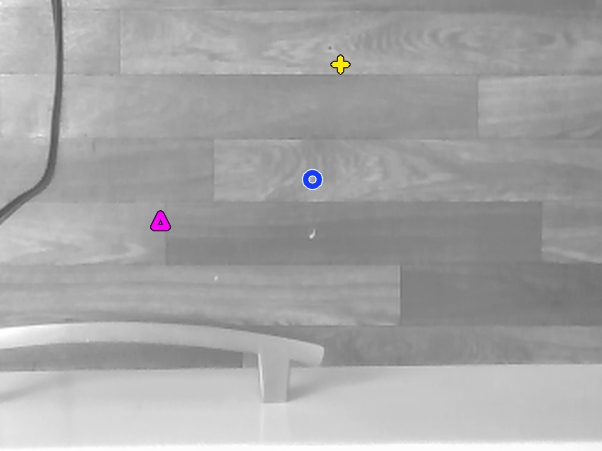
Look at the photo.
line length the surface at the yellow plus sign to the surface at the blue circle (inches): 4.9
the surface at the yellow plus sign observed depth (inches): 44.8
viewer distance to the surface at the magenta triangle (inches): 44.7
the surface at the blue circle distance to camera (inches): 44.8
